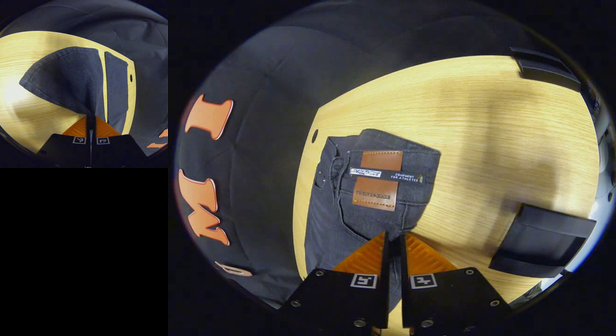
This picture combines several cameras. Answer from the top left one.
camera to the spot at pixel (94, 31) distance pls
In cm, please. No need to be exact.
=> approximately 53 cm
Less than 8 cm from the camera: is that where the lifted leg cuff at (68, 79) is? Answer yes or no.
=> no
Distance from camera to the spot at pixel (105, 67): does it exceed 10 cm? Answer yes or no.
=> yes
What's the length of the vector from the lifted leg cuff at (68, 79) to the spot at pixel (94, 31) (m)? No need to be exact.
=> approximately 0.67 m
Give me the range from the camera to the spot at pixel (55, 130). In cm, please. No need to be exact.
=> approximately 13 cm
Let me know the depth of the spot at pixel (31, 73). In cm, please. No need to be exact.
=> approximately 11 cm
